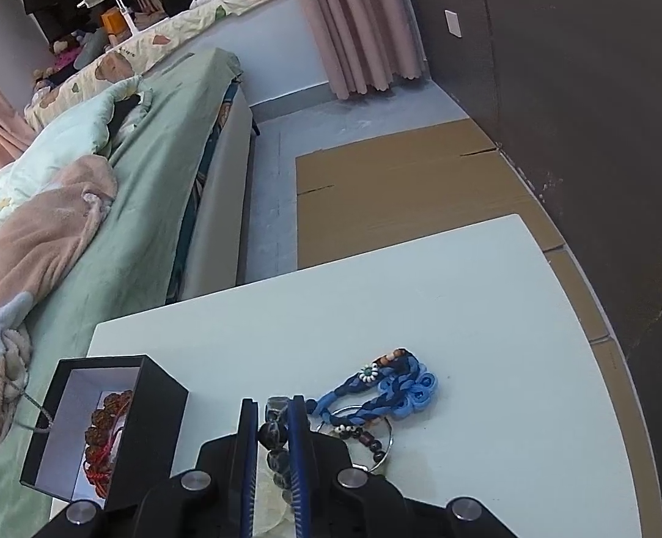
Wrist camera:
### Distance of the spot at pixel column 198, row 88 from the lens?
A) 235 centimeters
B) 151 centimeters
C) 96 centimeters
C) 96 centimeters

### Please report the distance between the lens and the spot at pixel column 426, row 414.
A) 22 centimeters
B) 38 centimeters
A) 22 centimeters

### closer to camera: the spot at pixel column 365, row 222 or the spot at pixel column 521, row 485?
A) the spot at pixel column 365, row 222
B) the spot at pixel column 521, row 485
B) the spot at pixel column 521, row 485

### Of the two, the spot at pixel column 445, row 109 and the spot at pixel column 60, row 479, which one is farther back?
A) the spot at pixel column 60, row 479
B) the spot at pixel column 445, row 109
B) the spot at pixel column 445, row 109

### Let me check the distance from the spot at pixel column 365, row 222 to the spot at pixel column 445, row 109.
A) 131 centimeters
B) 39 centimeters
C) 71 centimeters
C) 71 centimeters

### How far back from the lens is the spot at pixel column 306, row 101?
A) 313 centimeters
B) 167 centimeters
B) 167 centimeters

### What's the distance between the spot at pixel column 198, row 88 and the spot at pixel column 521, row 485?
A) 63 centimeters
B) 205 centimeters
C) 114 centimeters
C) 114 centimeters

